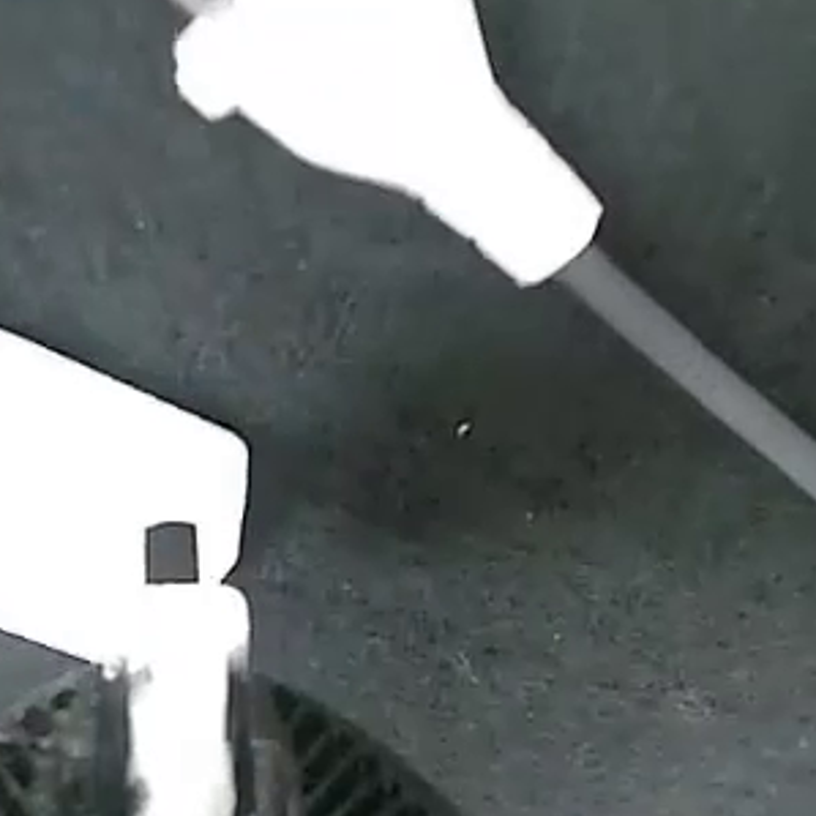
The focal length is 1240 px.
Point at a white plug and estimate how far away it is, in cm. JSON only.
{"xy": [339, 39], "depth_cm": 11.0}
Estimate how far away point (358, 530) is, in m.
0.160
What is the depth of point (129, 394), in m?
0.146
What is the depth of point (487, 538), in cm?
15.9
